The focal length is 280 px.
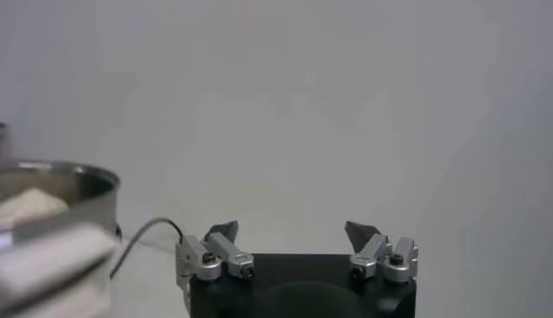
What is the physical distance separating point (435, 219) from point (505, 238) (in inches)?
3.58

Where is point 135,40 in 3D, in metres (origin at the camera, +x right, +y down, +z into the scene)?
(-0.320, -0.266, 0.622)

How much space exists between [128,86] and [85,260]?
0.503m

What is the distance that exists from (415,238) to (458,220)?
0.219 feet

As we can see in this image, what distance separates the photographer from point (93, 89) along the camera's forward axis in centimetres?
67.1

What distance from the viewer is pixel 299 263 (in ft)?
0.514

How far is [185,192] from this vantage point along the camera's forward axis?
595mm

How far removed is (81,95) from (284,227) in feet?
1.946

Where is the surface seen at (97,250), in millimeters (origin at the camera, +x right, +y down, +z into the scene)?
(-159, 78, 245)

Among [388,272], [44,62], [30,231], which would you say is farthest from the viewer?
[44,62]

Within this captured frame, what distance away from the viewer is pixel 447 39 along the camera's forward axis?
39.5 cm

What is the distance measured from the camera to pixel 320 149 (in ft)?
1.577

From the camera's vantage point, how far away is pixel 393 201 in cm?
44.8

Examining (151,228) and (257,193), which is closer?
(257,193)

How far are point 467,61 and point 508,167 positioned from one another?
6.19 inches

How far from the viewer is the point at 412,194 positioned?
0.437 metres

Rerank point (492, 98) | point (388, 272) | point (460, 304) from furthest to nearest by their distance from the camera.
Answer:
point (460, 304), point (492, 98), point (388, 272)

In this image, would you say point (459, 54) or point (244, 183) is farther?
point (244, 183)

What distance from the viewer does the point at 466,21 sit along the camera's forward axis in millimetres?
386

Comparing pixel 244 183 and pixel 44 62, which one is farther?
pixel 44 62

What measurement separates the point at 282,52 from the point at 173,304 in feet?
1.532

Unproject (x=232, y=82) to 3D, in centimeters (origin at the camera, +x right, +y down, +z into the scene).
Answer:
(-8.9, -14.8, 53.7)

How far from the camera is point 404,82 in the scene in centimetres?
42.2
